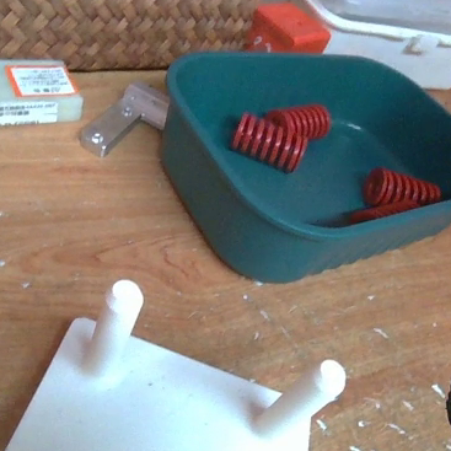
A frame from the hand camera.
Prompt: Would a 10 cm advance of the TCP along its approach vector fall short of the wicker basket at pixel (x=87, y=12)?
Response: Yep.

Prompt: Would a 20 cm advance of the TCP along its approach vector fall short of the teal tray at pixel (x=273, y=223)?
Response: Nope.

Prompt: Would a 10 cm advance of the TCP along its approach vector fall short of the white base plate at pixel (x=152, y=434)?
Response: Nope.

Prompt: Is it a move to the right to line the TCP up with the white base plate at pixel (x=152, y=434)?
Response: Nope.

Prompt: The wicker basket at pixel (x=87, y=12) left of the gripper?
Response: Yep.

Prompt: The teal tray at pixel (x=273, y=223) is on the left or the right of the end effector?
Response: I'd say right.

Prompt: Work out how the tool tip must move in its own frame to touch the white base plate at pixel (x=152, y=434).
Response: It's 2.8 cm left, 9.4 cm down and 6.7 cm forward in the gripper's frame.

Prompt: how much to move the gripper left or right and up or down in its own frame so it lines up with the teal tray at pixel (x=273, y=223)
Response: Aligning the claw with the teal tray at pixel (x=273, y=223) in the tool frame takes 2.6 cm right and 3.5 cm down.

